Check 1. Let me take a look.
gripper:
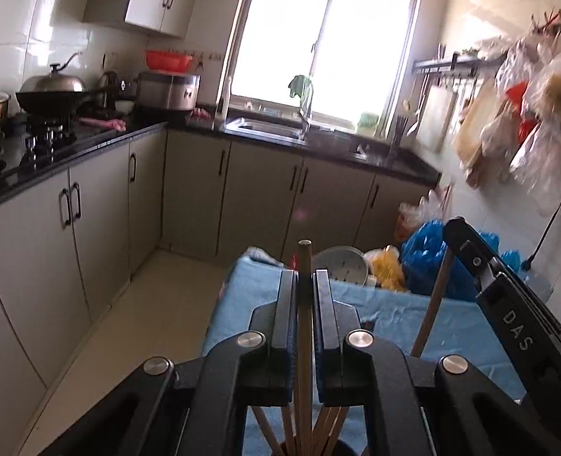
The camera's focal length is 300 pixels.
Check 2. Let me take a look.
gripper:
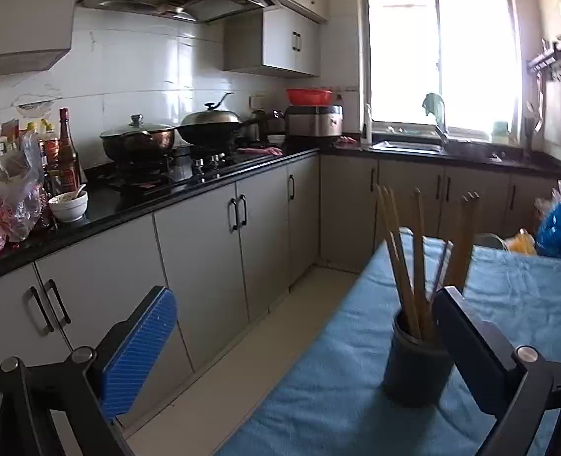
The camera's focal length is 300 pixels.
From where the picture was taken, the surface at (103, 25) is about 93.8 cm away.
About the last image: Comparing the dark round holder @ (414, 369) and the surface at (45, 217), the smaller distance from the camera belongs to the dark round holder @ (414, 369).
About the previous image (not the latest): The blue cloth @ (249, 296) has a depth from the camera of 54.2 cm.
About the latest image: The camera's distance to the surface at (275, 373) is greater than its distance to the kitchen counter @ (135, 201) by 34.6 cm.
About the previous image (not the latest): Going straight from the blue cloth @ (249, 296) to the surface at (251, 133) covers 113.1 cm.
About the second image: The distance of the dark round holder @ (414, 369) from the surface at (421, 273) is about 10.2 cm.
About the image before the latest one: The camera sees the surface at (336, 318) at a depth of 9.4 cm.
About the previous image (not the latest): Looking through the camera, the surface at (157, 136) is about 135.4 cm away.
